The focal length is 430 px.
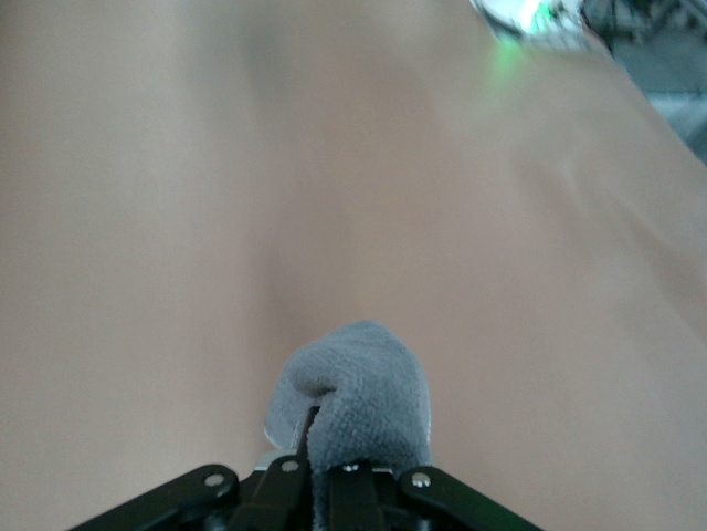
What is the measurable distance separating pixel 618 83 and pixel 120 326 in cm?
96.1

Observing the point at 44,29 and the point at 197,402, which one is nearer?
the point at 197,402

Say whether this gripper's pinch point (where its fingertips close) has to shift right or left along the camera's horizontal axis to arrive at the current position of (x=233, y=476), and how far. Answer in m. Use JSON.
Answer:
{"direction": "left", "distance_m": 0.022}

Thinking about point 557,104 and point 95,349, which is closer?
point 95,349

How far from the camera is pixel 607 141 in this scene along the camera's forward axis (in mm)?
731

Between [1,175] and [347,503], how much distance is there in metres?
0.567

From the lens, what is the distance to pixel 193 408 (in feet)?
1.260

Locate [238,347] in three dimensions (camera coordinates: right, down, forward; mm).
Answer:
(-117, 76, 421)

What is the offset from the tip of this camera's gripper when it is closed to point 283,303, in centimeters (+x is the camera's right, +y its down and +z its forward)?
(-6.8, -2.7, 29.2)

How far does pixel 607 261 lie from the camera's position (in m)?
0.578

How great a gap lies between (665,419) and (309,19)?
2.609ft

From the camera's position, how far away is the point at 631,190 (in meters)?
0.671

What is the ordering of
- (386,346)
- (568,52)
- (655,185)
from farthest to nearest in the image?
(568,52)
(655,185)
(386,346)

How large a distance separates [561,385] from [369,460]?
414 mm

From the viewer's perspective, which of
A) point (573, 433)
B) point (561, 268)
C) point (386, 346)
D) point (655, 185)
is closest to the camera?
point (386, 346)

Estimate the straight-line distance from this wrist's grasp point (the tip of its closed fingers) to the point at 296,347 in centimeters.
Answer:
27.3

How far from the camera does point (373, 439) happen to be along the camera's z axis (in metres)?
0.123

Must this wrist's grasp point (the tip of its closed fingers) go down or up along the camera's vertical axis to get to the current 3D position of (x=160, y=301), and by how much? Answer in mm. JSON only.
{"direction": "up", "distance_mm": 31}

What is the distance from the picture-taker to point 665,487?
0.427 m

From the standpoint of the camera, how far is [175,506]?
0.323 feet

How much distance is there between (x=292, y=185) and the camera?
54.4cm

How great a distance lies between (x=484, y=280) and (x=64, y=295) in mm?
455

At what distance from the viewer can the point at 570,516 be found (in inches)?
15.57

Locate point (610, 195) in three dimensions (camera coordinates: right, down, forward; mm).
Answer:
(390, -115, 654)

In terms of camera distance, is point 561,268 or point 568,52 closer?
point 561,268

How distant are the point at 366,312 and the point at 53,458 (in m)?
0.304

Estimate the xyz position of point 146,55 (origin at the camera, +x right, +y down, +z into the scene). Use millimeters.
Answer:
(-310, -316, 625)
